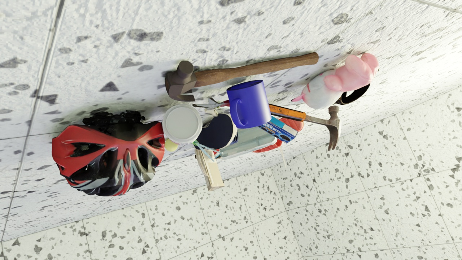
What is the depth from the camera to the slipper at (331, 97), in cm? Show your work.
Opposite edges: (306, 90), (372, 77)
Actual span across the line of sight ~ 20.4 cm
Span in the image = sqrt((372 - 306)**2 + (90 - 77)**2) = 67 px
Focal length ~ 330 px
Distance from the camera = focal length * actual span / span in the image = 330 * 20.4 / 67 = 100.5 cm
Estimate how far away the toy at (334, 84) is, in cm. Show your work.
Opposite edges: (291, 101), (374, 56)
Actual span across the line of sight ~ 24.2 cm
Span in the image = sqrt((374 - 291)**2 + (101 - 56)**2) = 94 px
Distance from the camera = focal length * actual span / span in the image = 330 * 24.2 / 94 = 85.0 cm
